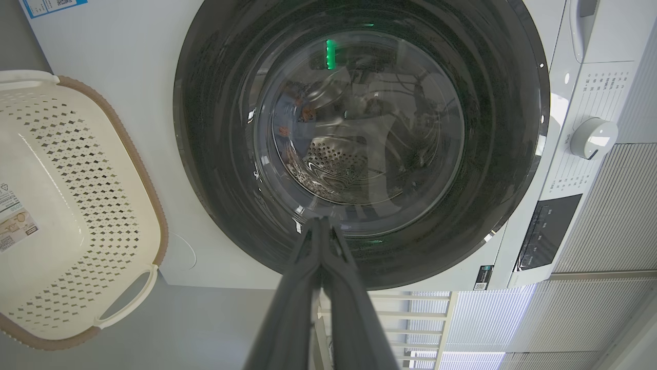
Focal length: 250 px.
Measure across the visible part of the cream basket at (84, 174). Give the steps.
Real size ≈ 30.5 cm
Edge pixels: (84, 84), (84, 341)
Size in the image = 341 − 84 = 257 px
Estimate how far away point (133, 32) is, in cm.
30.1
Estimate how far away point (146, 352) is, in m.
0.498
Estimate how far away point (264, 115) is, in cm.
34.1
